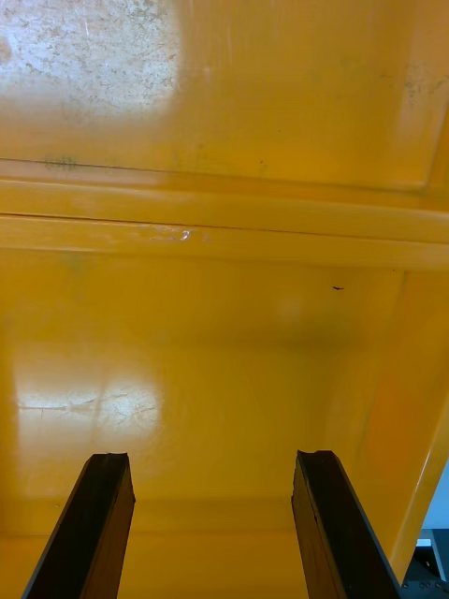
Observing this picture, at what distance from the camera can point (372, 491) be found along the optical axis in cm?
29.4

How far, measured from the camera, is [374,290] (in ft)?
0.85

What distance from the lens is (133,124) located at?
0.690ft

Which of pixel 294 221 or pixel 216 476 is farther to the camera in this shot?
pixel 216 476

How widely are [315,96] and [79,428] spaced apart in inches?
11.08

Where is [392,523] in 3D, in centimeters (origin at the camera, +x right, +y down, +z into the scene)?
(13.0, 17.2, 26.7)

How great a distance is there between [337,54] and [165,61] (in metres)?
0.10

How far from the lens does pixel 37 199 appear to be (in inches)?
6.25

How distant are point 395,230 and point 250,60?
4.85 inches

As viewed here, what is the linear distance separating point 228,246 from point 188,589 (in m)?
0.30

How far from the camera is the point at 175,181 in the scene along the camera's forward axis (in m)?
0.21

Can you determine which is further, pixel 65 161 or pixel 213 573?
pixel 213 573

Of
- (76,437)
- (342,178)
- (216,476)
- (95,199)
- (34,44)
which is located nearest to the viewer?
(95,199)

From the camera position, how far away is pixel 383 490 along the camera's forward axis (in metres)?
0.28

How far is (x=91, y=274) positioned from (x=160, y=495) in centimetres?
20.2

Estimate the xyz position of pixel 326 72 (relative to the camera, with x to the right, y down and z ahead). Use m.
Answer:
(0.064, -0.125, 0.209)

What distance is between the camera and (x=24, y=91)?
0.20 m

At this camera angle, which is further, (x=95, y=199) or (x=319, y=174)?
(x=319, y=174)

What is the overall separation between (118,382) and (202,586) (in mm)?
193

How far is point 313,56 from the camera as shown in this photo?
205 mm

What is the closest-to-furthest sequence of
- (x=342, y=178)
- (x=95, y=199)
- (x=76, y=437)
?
(x=95, y=199) < (x=342, y=178) < (x=76, y=437)

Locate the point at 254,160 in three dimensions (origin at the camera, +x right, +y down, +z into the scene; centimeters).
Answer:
(2.4, -7.9, 22.2)

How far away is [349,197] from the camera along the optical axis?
0.22m
